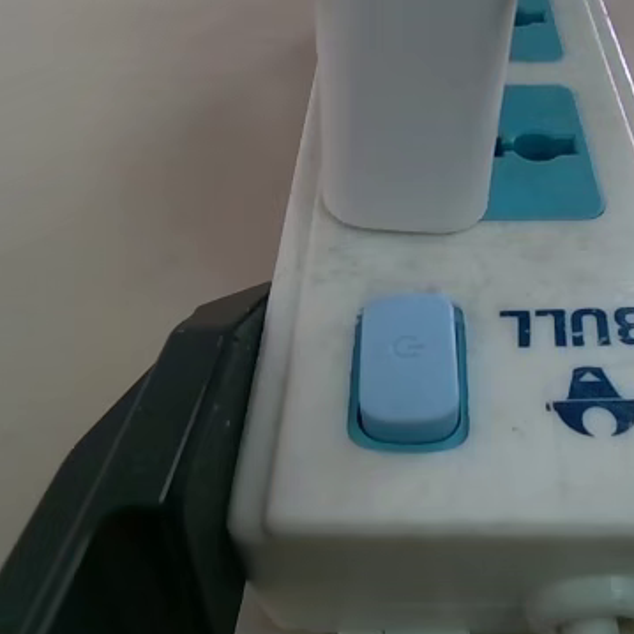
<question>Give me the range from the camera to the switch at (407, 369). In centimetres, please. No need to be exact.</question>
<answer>8</answer>
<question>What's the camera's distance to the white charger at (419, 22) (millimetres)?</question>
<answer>79</answer>
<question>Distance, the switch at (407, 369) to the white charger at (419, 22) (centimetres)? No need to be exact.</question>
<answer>4</answer>
